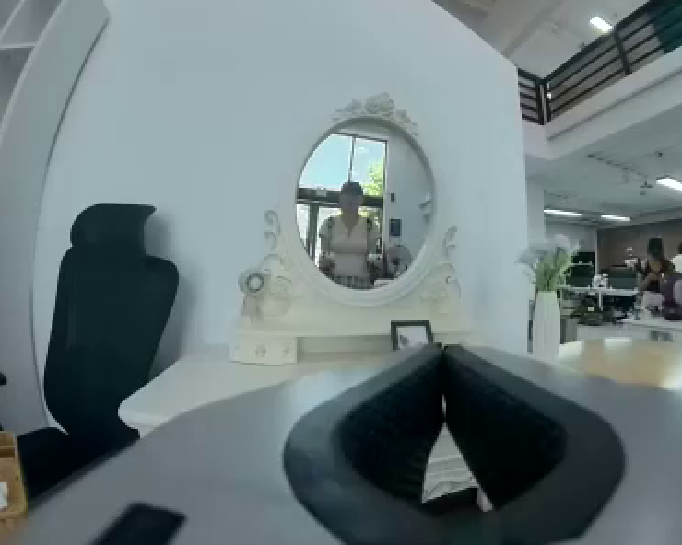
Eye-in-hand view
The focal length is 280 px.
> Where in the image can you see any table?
column 220, row 376
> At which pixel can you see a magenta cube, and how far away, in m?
Magenta cube not visible
